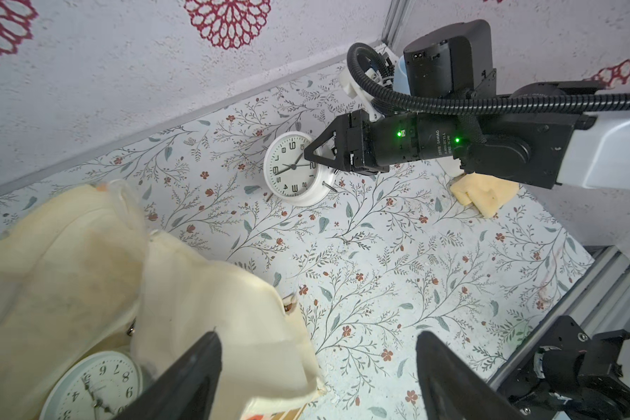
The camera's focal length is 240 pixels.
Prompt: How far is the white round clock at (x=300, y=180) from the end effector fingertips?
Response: 299 mm

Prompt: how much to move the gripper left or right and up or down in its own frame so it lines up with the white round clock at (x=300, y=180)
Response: 36 mm to the left, then 43 mm down

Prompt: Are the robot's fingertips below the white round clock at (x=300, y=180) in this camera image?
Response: yes

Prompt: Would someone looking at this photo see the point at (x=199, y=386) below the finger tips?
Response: yes

